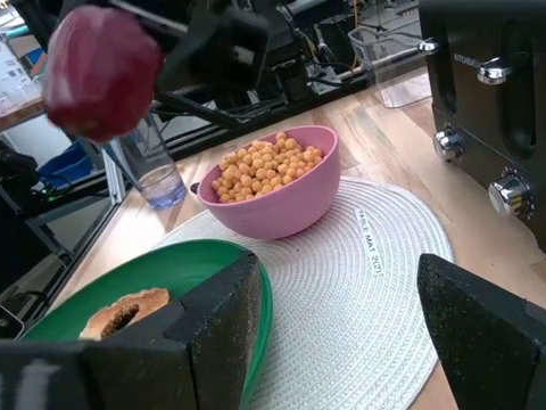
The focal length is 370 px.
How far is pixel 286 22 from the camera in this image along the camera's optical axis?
629 mm

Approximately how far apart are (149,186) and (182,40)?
0.310 metres

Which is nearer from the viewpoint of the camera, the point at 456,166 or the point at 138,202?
the point at 456,166

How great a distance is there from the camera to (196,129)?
875 millimetres

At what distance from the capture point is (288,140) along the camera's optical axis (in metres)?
0.423

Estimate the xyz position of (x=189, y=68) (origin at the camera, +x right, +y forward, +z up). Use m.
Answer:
(-0.062, 0.283, 0.102)

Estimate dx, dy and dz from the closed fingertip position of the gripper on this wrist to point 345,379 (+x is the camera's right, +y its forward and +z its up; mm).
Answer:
(25, 118, -90)

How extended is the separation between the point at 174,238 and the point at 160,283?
116 mm

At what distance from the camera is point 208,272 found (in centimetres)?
36.1

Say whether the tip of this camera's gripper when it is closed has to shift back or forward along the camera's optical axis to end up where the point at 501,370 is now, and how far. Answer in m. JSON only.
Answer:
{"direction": "back", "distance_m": 0.045}

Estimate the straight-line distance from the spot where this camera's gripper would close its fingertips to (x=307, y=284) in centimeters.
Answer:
21.3

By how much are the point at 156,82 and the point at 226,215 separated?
0.433 ft

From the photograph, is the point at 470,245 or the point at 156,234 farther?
the point at 156,234

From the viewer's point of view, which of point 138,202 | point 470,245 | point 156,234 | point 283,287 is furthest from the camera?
point 138,202

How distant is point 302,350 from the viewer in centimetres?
25.9

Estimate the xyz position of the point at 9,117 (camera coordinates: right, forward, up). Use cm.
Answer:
(-163.2, 242.3, 54.1)

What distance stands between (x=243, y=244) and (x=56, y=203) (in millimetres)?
642

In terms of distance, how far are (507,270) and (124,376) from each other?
0.891ft

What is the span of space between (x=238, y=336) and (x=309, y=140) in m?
0.357

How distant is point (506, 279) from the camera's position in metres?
0.238

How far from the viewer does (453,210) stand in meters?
0.318

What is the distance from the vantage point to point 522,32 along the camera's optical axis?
193 millimetres

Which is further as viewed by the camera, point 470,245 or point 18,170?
point 18,170

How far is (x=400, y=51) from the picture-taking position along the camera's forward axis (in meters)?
0.576

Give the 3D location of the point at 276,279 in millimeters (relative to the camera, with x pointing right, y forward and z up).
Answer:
(4, 335, -68)

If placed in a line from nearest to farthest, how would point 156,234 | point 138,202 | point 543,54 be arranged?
point 543,54 → point 156,234 → point 138,202

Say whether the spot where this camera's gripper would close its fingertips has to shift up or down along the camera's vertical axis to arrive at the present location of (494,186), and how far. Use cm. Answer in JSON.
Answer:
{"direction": "up", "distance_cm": 3.3}
